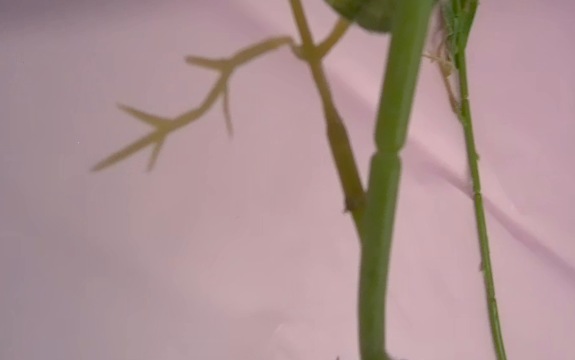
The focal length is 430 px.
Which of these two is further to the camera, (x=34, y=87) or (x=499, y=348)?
(x=499, y=348)

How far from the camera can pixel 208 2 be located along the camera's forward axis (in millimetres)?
214

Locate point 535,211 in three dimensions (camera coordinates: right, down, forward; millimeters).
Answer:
(169, 21, 271)

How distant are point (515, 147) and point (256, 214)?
17.2 cm

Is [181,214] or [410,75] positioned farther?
[181,214]

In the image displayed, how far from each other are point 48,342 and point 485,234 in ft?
0.756

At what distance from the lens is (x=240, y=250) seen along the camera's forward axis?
23.0 centimetres

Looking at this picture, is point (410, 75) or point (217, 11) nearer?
point (410, 75)

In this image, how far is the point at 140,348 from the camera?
226 millimetres

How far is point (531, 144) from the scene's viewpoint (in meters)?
0.265

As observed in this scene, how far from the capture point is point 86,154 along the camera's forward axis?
21.1 cm

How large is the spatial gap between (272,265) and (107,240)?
0.075m

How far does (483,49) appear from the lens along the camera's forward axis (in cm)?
24.9

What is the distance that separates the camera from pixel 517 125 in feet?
0.855

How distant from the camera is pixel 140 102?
213 millimetres

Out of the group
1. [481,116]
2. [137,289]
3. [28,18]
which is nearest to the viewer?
[28,18]

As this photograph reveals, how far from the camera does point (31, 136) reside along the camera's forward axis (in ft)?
0.677

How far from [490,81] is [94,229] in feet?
0.745

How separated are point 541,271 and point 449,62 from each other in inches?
6.05

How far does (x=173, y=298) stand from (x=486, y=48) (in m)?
0.219

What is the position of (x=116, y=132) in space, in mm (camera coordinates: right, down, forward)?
(-72, -21, 212)

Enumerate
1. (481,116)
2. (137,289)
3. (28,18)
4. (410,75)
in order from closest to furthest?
(410,75), (28,18), (137,289), (481,116)

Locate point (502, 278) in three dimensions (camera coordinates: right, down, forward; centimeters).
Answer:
(14.3, 6.2, 27.0)
